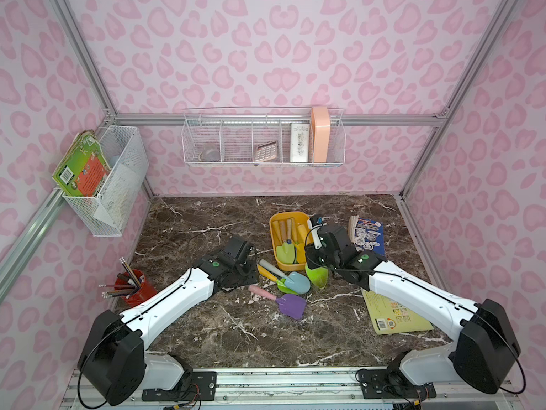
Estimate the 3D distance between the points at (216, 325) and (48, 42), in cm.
92.0
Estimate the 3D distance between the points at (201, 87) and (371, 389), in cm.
106.8
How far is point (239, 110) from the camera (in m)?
0.973
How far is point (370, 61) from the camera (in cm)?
85.2
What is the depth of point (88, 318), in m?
0.852
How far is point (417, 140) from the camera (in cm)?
107.0
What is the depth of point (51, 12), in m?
0.703
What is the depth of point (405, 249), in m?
1.044
